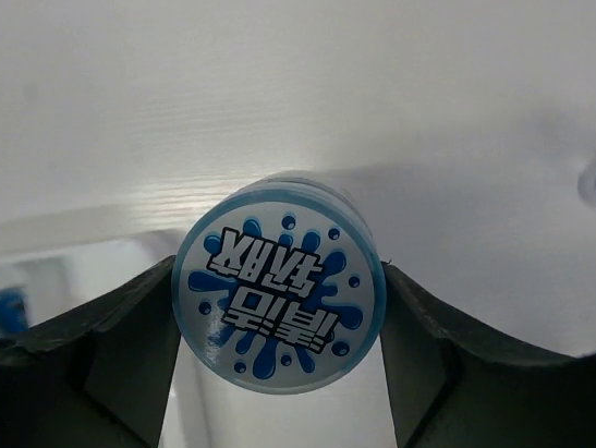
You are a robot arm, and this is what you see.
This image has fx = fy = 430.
(1) Which is nearer to the camera, would you say: the point at (194, 323) or the point at (327, 395)? Reply in plain English.
Solution: The point at (194, 323), it seems.
(2) If I drew a straight line from the point at (194, 323) to the point at (213, 58), how long would it be? Reply in plain English.
Solution: ~0.22 m
(3) Estimate depth: the point at (329, 312). Reply in plain English.
Solution: Roughly 0.13 m from the viewpoint.
(4) Distance from the point at (329, 312) to the point at (359, 255)? Reply in plain English.
Solution: Somewhere around 0.02 m.
(5) Estimate how far from the lens the point at (213, 123) is. Reply in plain English.
Solution: 0.29 m, roughly.
